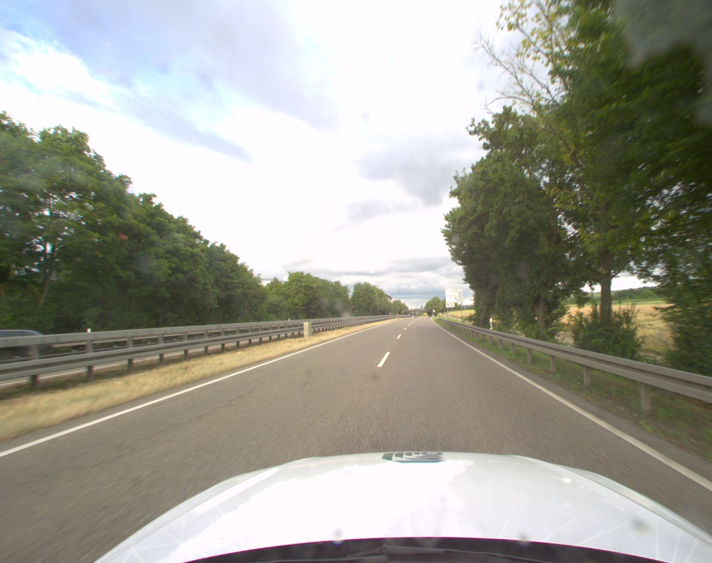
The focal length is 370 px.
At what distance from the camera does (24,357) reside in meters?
9.38

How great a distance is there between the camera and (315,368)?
413 inches

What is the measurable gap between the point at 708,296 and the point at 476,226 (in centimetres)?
1178

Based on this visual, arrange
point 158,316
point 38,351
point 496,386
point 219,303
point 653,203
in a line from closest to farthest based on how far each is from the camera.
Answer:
1. point 496,386
2. point 653,203
3. point 38,351
4. point 158,316
5. point 219,303

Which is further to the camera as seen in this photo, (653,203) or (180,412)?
(653,203)

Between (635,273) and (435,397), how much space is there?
7.28 metres

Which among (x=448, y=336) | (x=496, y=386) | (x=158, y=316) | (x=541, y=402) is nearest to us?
(x=541, y=402)

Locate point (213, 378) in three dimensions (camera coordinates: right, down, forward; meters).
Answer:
(-3.33, 2.32, 9.39)

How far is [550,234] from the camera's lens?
1757 centimetres

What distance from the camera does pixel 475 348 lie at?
14.7 metres

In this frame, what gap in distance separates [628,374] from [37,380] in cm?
1317

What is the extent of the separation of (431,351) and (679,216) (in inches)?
346

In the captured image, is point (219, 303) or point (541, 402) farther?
point (219, 303)

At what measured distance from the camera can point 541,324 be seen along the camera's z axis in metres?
17.3

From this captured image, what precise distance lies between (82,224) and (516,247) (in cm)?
2375

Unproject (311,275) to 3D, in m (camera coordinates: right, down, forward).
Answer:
(-7.41, -0.92, 69.72)

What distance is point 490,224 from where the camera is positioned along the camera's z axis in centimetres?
1637

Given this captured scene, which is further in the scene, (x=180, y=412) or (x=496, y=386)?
(x=496, y=386)

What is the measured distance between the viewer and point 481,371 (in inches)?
355

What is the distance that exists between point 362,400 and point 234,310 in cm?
4198

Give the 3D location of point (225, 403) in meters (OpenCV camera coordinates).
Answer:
(-2.19, 2.09, 6.68)

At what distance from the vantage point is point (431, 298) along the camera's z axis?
176 feet

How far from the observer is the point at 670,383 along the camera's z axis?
14.8ft
